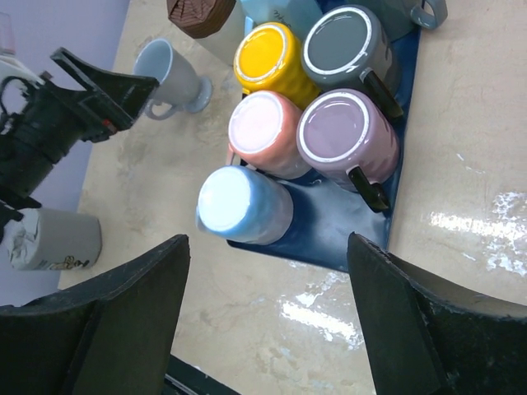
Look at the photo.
Suppose a radar at the camera lens pinged once. Would the echo off the dark grey mug at 347,49 arrive after the echo off the white mug at 185,90? -> No
Suppose the picture is mirrored left-to-right. Is the white mug at 185,90 then to the left or right of the dark grey mug at 347,49? -> Right
Which side of the image has the lilac mug at 348,141 in it, left or right? -> Right
If the lilac mug at 348,141 is towed to the right on screen, is it being pulled toward the white mug at 185,90? -> No
If the lilac mug at 348,141 were picked up and set down right beside the white mug at 185,90, would it have moved mostly away from the camera or toward the camera? -> Away from the camera
Which side of the dark grey mug at 347,49 would you tap to send it away from the middle of the picture, right or left? -> Left
